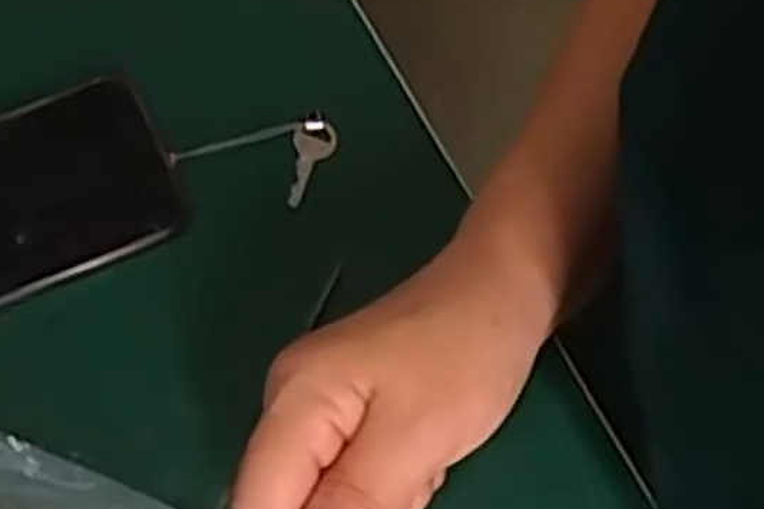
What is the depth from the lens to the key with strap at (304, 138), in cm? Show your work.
Edges: (172, 166), (331, 123)
True span across the line of sight ≈ 6.6 cm
Apparent span = √((331 - 172)² + (166 - 123)²) = 165 px
Focal length ≈ 1080 px
Depth = focal length · true span / apparent span = 1080 · 6.6 / 165 = 43.2 cm
